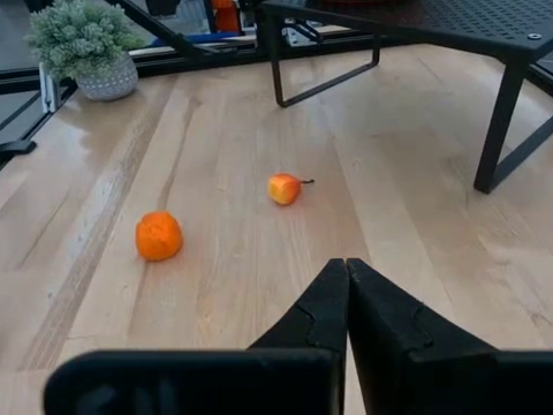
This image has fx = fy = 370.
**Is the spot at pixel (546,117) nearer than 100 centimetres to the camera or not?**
Yes.

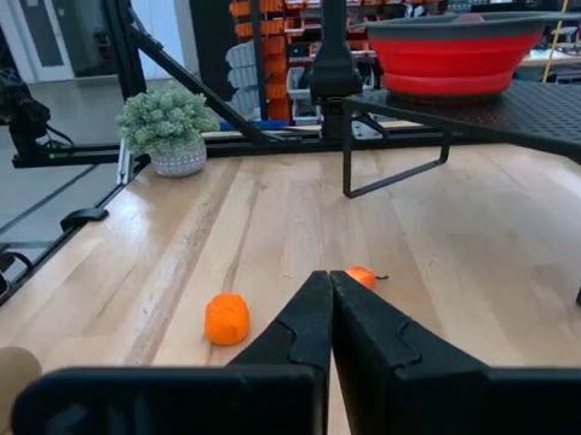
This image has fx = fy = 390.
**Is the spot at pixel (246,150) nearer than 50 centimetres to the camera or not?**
No.

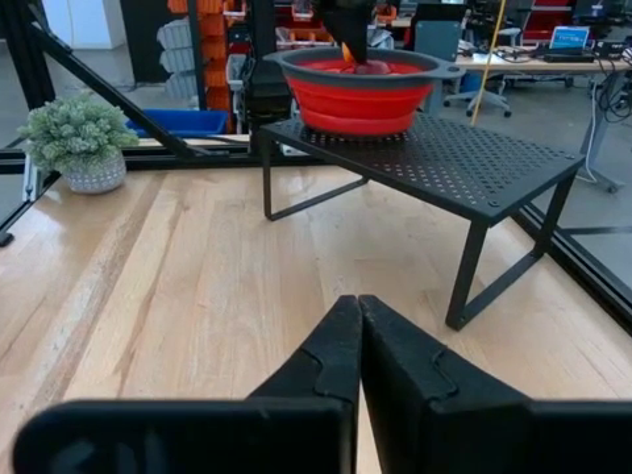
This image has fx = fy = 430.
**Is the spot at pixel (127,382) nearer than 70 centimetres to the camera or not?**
Yes.

